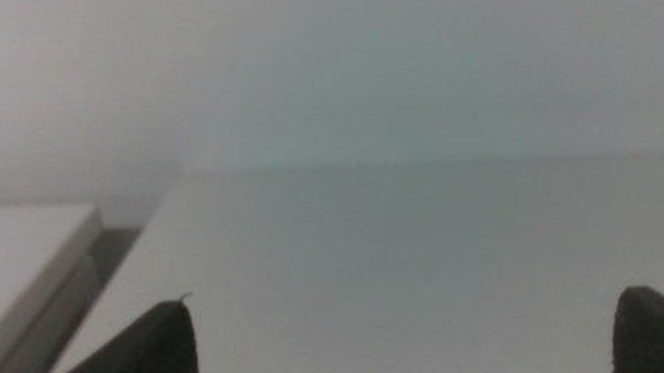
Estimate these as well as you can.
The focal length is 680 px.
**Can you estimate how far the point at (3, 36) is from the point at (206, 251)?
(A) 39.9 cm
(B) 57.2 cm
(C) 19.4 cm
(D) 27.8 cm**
(D) 27.8 cm

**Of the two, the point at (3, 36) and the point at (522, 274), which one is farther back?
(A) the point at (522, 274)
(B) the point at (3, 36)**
(B) the point at (3, 36)

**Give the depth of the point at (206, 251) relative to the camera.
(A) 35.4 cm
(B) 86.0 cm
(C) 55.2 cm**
(C) 55.2 cm

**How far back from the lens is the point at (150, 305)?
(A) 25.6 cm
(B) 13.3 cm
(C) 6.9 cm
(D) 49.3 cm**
(D) 49.3 cm

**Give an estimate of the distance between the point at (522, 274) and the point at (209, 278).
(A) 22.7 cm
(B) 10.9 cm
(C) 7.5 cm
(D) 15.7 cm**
(A) 22.7 cm

